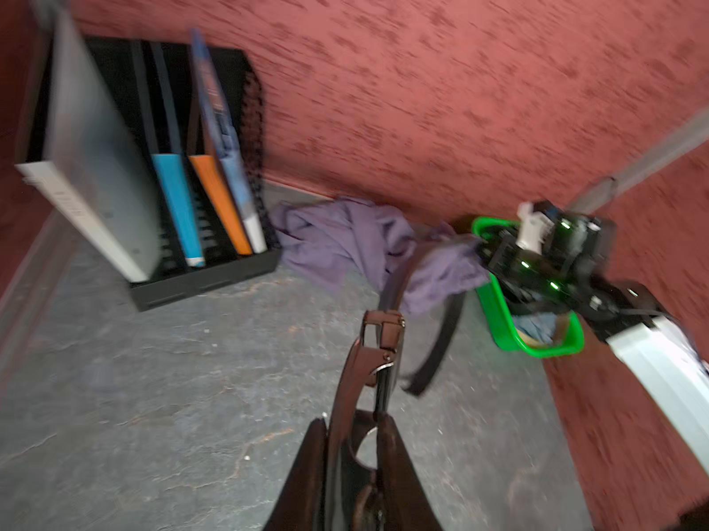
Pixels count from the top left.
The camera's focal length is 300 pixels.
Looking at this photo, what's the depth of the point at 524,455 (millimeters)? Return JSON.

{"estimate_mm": 692}

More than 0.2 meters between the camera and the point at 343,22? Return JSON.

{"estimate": true}

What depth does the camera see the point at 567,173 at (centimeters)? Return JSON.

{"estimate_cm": 78.9}

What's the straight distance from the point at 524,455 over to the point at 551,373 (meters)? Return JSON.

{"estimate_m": 0.261}

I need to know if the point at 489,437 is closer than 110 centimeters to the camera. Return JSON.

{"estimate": true}

